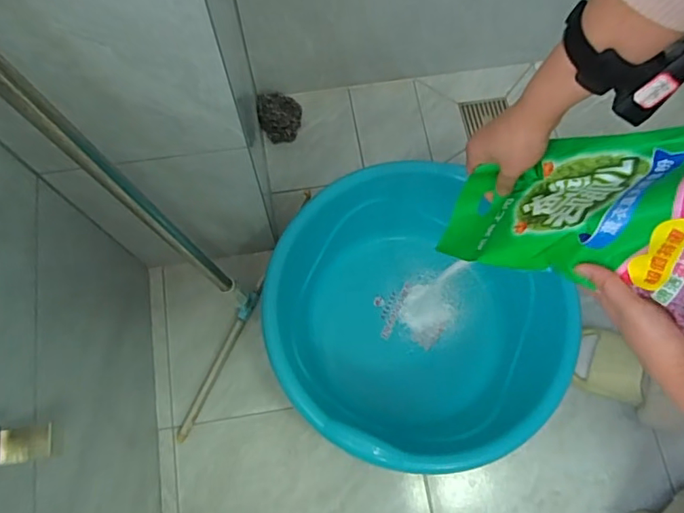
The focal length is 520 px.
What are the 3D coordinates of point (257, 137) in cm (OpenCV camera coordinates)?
(-17.0, -23.9, 104.5)

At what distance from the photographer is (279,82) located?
1025 millimetres

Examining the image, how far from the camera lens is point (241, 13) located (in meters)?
0.845

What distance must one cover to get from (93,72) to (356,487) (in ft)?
2.332

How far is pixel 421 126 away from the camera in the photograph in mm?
1074

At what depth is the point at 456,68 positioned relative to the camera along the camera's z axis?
42.70 inches

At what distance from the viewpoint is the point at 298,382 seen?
75.3 cm

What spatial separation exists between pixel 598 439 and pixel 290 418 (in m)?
0.526

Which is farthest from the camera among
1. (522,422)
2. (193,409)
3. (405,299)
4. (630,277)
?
(405,299)

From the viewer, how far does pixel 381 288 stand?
0.952m

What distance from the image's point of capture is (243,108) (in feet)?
3.500

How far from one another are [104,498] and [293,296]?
1.216ft

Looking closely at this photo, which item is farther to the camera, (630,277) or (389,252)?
(389,252)

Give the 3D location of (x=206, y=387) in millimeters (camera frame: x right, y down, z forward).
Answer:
(-227, 220, 872)

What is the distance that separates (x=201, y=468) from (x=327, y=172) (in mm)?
582

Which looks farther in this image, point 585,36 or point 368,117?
point 368,117

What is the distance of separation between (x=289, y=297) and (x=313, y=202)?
154 millimetres

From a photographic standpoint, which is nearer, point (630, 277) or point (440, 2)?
point (630, 277)

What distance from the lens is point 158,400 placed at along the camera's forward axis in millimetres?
881

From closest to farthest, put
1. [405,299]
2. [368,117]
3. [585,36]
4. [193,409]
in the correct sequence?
[585,36] < [193,409] < [405,299] < [368,117]

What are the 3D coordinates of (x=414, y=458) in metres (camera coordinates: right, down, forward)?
(0.097, 0.271, 0.697)

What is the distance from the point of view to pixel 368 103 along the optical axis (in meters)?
1.081

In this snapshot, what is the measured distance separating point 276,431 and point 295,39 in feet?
2.234
